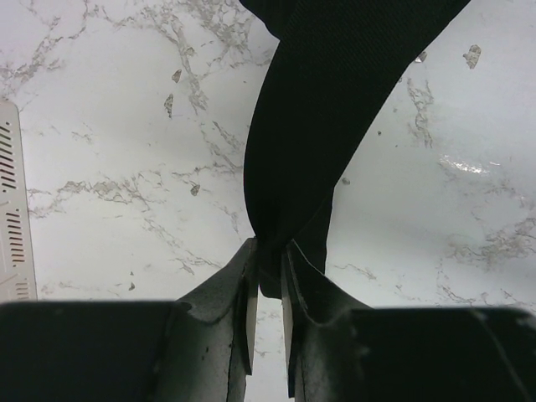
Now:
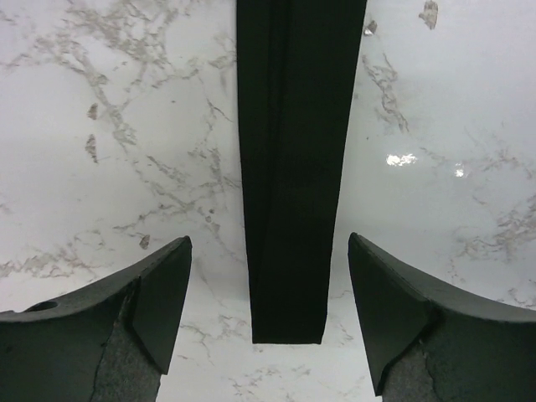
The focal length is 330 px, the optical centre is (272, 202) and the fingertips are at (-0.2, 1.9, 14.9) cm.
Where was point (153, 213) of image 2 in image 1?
[207, 168]
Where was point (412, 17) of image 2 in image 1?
[457, 55]
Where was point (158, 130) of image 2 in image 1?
[227, 102]
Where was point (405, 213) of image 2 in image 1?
[412, 214]
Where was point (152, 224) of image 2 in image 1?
[204, 177]
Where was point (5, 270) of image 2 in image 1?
[77, 187]
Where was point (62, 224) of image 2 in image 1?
[131, 161]
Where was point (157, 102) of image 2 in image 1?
[231, 79]
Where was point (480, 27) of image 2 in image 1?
[512, 75]
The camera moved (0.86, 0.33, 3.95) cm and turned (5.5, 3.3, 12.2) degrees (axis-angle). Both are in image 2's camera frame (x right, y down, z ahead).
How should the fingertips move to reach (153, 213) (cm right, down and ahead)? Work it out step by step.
Match in image 1: (207, 168)
Lens distortion: small
Without the rotation = (207, 168) rotated by (-5.5, -3.3, -12.2) degrees = (185, 216)
Parallax in x = 185 − 153 = 32 px
Pixels from centre = 185 − 272 = -87 px
Depth = (focal length × move right − pixels from centre × move ahead) ÷ parallax = (330 × 0.86 − (-87) × 3.95) ÷ 32 = (283.8 − (-343.65)) ÷ 32 = 627.45 ÷ 32 = 19.6 cm
Right of the camera = (x − centre x) × depth ÷ focal length = (153 − 272) × 19.6 ÷ 330 = -7.1 cm
Down from the camera = (y − centre y) × depth ÷ focal length = (213 − 202) × 19.6 ÷ 330 = 0.7 cm
Offset = (right, down, depth) − fingertips = (-7.1, 0.7, 19.6) − (-0.2, 1.9, 14.9) = (-6.9, -1.2, 4.7) cm
Between the fingers? no
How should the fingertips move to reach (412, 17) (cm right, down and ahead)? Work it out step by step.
Match in image 1: (457, 55)
Lens distortion: small
Without the rotation = (457, 55) rotated by (-5.5, -3.3, -12.2) degrees = (397, 64)
Parallax in y = 64 − 17 = 47 px
Pixels from centre = 64 − 202 = -138 px
Depth = (focal length × move down − pixels from centre × move ahead) ÷ parallax = (330 × 0.33 − (-138) × 3.95) ÷ 47 = (108.9 − (-545.1)) ÷ 47 = 654 ÷ 47 = 13.9 cm
Right of the camera = (x − centre x) × depth ÷ focal length = (412 − 272) × 13.9 ÷ 330 = 5.9 cm
Down from the camera = (y − centre y) × depth ÷ focal length = (17 − 202) × 13.9 ÷ 330 = -7.8 cm
Offset = (right, down, depth) − fingertips = (5.9, -7.8, 13.9) − (-0.2, 1.9, 14.9) = (6.1, -9.7, -1.0) cm
Between the fingers? no
